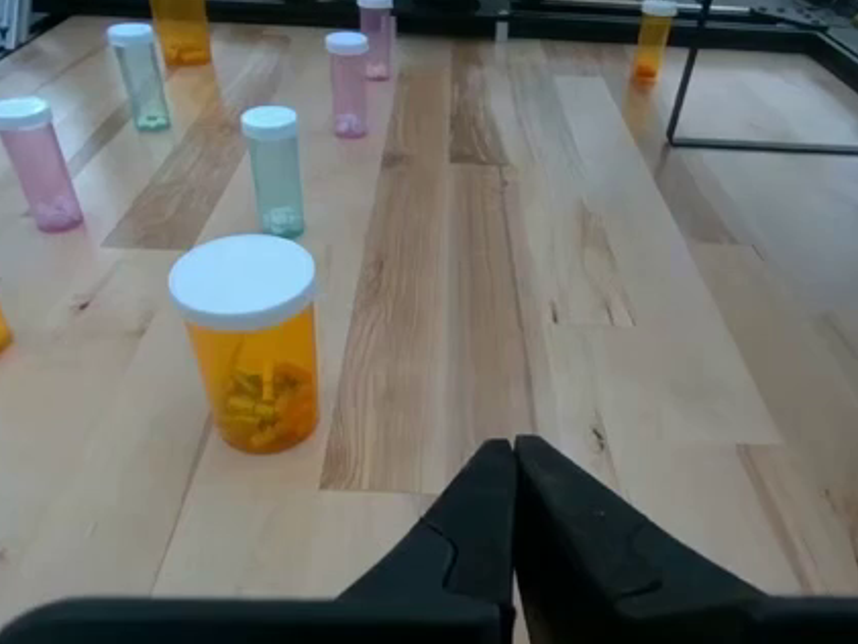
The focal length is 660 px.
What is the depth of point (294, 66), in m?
0.55
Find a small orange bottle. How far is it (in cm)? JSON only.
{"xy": [245, 278], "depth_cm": 20.6}
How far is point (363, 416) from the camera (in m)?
0.26
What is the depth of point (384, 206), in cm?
37.9
